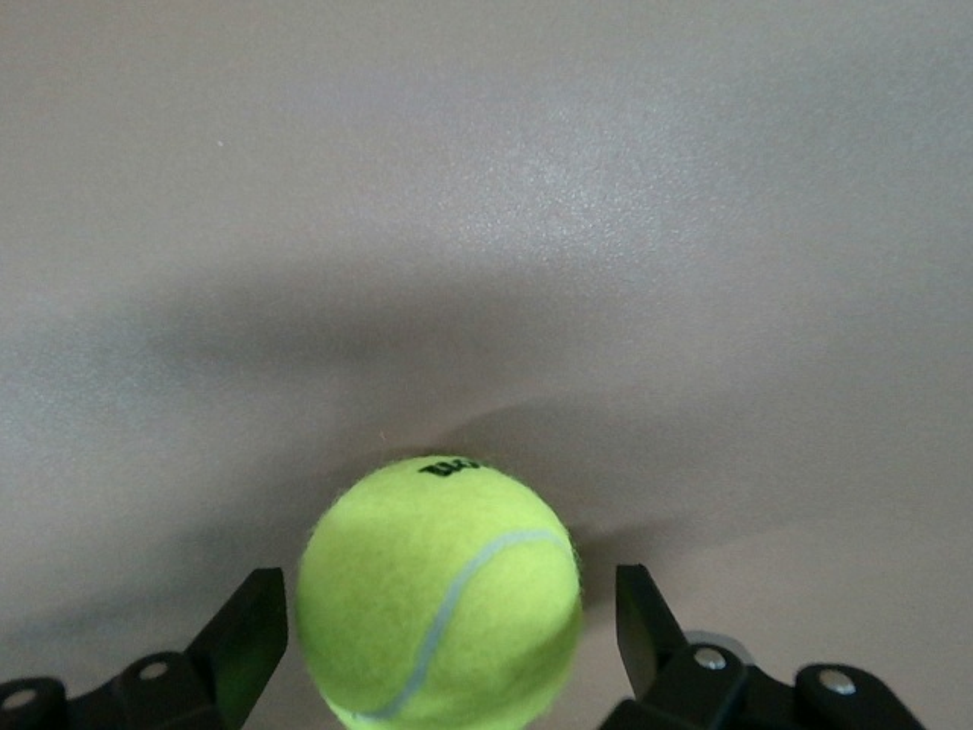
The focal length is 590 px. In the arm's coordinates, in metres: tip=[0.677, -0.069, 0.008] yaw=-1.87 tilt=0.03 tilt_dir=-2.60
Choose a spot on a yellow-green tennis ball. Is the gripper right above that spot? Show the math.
Yellow-green tennis ball: at (441, 609)
Going straight down, the gripper lands at: (451, 581)
Offset right in the image: about 0.000 m
Offset up in the image: about 0.017 m, ignoring height (the point only appears below the landing spot because of the viewpoint)
Image right, in the arm's axes = (cos(yaw), sin(yaw)) = (cos(-1.87), sin(-1.87)) = (-0.295, -0.956)
Image up, in the arm's axes = (-sin(yaw), cos(yaw)) = (0.956, -0.295)
Move = offset right * image right + offset up * image up = 0.000 * (-0.295, -0.956) + 0.017 * (0.956, -0.295) = (0.016, -0.005) m
Target = tip + move = (0.677, -0.069) + (0.016, -0.005) = (0.693, -0.074) m
Distance to move = sqrt(0.016^2 + (-0.005)^2) = 0.017 m
Lined up (within 0.02 m)? 0.017 < 0.02, so yes
